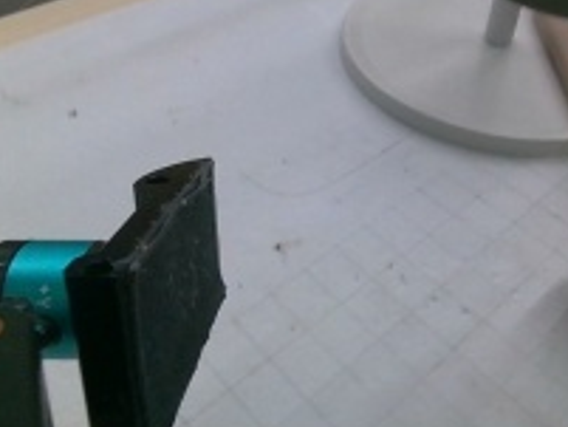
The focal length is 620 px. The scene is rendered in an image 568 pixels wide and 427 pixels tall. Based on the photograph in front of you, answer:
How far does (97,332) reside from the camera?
7.5 centimetres

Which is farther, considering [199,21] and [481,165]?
[199,21]

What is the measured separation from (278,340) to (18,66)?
25.7 centimetres

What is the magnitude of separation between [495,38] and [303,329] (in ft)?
0.79

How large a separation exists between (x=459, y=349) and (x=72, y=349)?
0.658ft

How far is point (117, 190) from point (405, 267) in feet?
0.49

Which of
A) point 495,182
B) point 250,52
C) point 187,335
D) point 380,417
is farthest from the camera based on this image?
point 250,52

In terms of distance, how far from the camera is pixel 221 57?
0.40 m

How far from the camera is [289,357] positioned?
0.827 feet

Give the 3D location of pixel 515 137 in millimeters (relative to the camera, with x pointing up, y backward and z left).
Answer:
(42, -325, -127)

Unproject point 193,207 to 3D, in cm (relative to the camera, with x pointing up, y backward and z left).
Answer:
(0.1, -9.4, 1.3)

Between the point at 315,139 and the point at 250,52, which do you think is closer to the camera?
the point at 315,139

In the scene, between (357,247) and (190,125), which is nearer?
(357,247)

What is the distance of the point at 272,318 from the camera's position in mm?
265

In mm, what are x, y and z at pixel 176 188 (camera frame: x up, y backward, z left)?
(4, -94, 16)

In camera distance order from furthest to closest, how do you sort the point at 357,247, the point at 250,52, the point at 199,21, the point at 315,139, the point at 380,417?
the point at 199,21 → the point at 250,52 → the point at 315,139 → the point at 357,247 → the point at 380,417

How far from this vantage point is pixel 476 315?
0.860ft

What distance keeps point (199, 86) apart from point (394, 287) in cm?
18.2

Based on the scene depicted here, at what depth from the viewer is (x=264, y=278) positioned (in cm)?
27.9

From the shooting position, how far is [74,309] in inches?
2.95

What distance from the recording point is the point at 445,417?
9.16 inches

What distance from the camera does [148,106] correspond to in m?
0.36

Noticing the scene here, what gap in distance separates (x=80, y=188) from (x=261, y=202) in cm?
9.1
